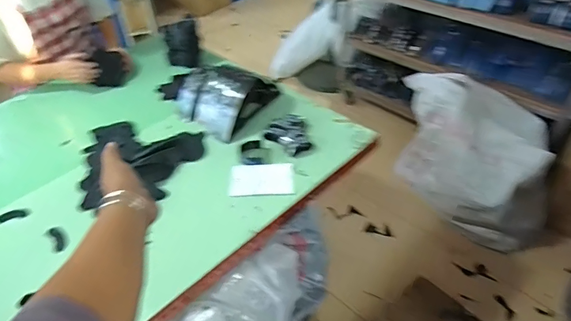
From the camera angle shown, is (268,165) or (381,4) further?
(381,4)

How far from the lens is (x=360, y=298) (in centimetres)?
170.2

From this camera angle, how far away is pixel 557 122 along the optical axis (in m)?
1.698

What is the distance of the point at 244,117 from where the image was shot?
1.192 meters

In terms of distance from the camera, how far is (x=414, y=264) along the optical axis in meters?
1.725

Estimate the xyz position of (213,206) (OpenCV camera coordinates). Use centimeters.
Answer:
(-18.0, 11.2, 98.0)

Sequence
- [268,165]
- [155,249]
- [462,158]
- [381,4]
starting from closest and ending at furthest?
[155,249], [268,165], [462,158], [381,4]

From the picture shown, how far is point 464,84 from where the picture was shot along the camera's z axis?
1.614 metres

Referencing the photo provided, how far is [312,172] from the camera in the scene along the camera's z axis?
3.426 ft

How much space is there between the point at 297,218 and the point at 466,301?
0.947 meters

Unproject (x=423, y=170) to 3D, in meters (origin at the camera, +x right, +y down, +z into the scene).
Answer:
(0.582, 0.043, 1.777)

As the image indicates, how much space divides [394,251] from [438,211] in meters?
0.267

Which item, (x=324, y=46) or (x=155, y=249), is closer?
(x=155, y=249)

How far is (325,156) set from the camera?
3.542ft

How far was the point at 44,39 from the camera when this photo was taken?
1307mm

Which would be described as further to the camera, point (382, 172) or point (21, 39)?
point (382, 172)

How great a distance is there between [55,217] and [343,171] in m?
0.750

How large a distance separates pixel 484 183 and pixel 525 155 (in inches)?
6.77

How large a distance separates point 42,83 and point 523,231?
1862 mm

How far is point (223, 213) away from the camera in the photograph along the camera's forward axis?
38.18 inches

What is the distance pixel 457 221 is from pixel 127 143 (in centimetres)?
138.3

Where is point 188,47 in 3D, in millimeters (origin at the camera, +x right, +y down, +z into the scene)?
(-359, -414, 1436)

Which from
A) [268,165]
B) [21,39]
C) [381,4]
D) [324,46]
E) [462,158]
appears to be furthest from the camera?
[324,46]
